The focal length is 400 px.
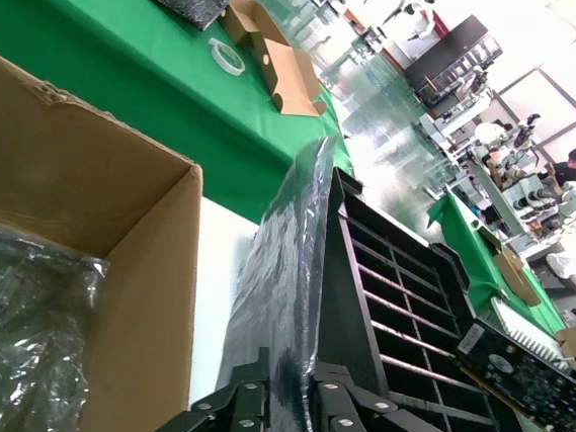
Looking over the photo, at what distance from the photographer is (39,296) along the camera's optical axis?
303 millimetres

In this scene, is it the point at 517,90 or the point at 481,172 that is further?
the point at 517,90

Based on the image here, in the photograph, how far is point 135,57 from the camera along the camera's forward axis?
0.678m

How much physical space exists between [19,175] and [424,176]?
227.55 inches

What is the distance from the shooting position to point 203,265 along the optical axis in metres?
0.488

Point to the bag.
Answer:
[282,268]

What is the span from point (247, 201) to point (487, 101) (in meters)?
6.424

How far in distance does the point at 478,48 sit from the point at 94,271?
8.322 m

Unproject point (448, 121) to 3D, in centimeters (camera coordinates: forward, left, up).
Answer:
(647.0, -259.4, 151.9)

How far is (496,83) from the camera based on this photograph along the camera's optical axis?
7.608m

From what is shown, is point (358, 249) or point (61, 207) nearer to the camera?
point (61, 207)

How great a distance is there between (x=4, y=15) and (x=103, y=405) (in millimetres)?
646

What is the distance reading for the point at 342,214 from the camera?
0.475m

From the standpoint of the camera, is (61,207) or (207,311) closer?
(61,207)

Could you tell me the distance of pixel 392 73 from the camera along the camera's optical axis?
25.723 ft

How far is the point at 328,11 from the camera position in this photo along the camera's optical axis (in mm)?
7154

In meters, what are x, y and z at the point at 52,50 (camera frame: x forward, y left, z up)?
(0.647, 0.396, 0.279)

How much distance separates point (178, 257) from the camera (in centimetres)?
26.5
